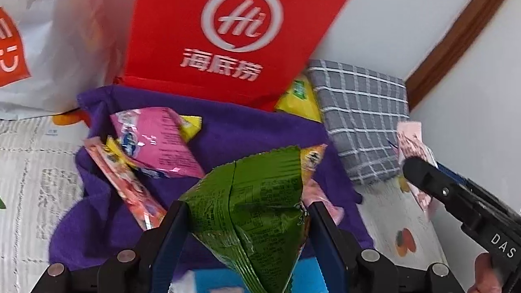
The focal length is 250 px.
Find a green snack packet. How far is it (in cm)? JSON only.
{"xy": [248, 215], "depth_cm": 9.8}
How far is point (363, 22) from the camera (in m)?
0.415
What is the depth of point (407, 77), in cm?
59.3
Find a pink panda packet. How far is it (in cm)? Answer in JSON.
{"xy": [150, 139], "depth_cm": 22.1}
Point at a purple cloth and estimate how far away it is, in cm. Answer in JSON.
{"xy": [99, 226], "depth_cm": 18.6}
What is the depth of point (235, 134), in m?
0.346
